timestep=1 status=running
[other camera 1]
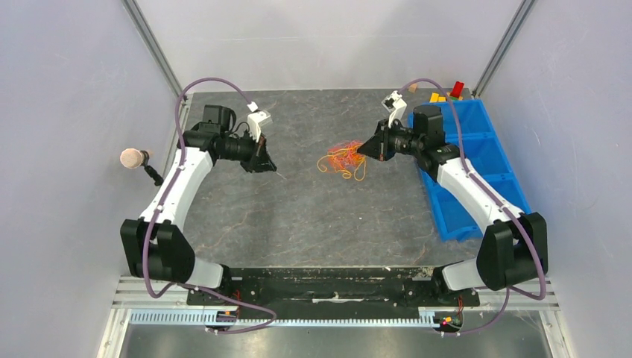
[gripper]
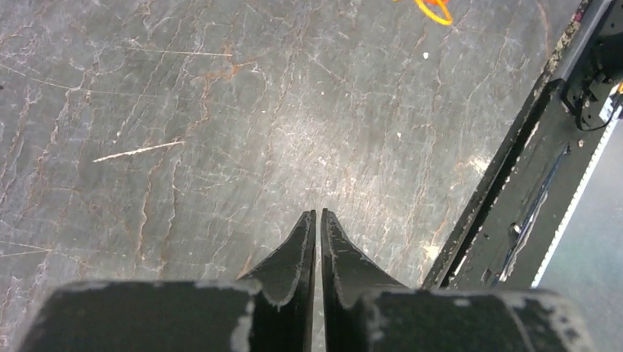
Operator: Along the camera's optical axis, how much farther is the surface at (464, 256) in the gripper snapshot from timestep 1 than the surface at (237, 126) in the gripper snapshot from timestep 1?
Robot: 91mm
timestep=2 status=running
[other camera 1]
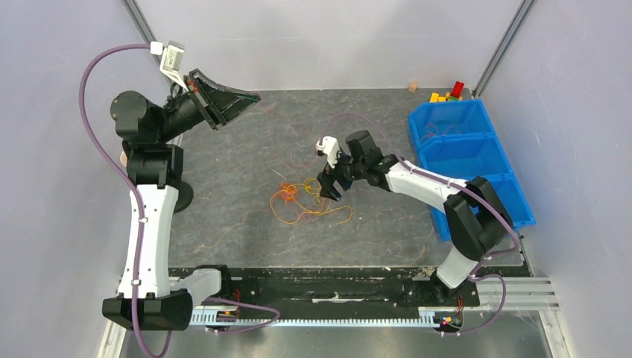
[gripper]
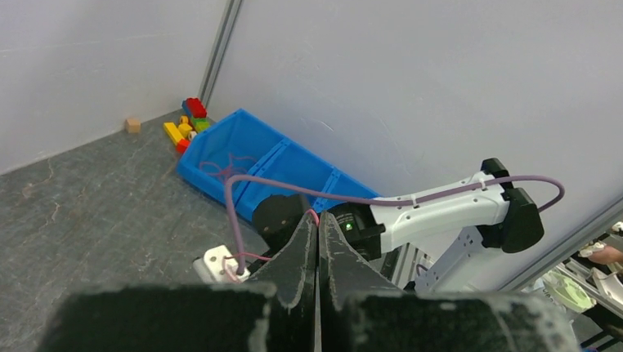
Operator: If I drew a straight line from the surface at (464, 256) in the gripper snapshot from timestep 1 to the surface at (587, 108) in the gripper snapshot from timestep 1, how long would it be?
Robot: 284mm
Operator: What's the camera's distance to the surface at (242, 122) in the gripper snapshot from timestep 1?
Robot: 323mm
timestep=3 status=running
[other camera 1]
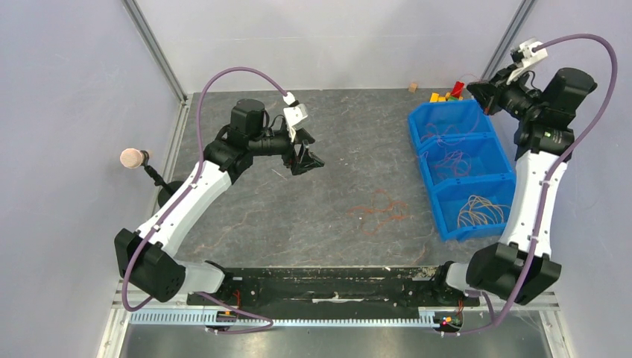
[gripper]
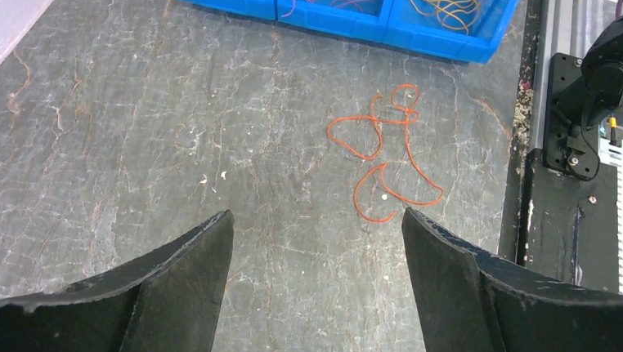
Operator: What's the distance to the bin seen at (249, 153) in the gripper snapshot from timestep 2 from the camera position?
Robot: 976mm
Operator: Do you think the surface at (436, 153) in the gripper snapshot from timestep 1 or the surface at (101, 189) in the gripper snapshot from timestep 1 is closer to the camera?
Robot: The surface at (101, 189) in the gripper snapshot from timestep 1
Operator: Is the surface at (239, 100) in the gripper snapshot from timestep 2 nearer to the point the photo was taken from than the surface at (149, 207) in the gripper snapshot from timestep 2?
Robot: No
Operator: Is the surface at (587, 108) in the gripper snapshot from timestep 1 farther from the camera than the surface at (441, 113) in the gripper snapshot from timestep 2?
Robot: No
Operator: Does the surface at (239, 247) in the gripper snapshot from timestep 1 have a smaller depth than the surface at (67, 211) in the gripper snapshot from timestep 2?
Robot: Yes
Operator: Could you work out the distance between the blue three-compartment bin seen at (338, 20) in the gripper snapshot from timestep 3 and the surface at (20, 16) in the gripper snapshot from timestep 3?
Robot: 449mm
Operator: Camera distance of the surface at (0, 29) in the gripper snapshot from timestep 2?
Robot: 504mm
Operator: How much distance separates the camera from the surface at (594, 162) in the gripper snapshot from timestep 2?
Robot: 753mm
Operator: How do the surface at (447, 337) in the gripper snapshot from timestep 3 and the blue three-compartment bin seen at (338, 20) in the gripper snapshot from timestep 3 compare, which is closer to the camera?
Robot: The surface at (447, 337) in the gripper snapshot from timestep 3
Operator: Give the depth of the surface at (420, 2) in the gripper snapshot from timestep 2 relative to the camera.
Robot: 756mm
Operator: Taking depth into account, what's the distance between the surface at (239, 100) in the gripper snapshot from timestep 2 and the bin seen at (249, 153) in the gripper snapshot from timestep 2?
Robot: 180mm
